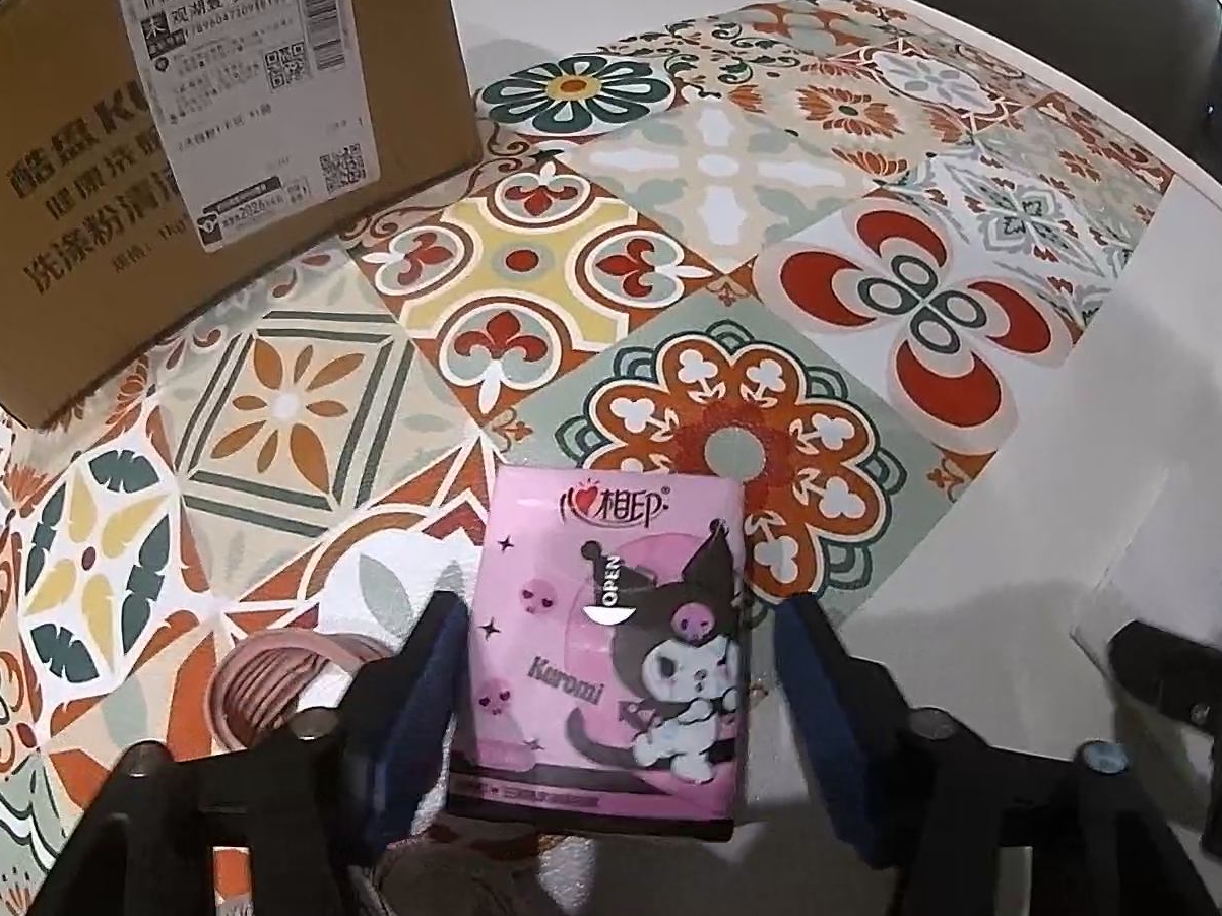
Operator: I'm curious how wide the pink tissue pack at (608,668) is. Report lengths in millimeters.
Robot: About 49 millimeters
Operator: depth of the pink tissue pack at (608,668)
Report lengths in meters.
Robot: About 0.102 meters
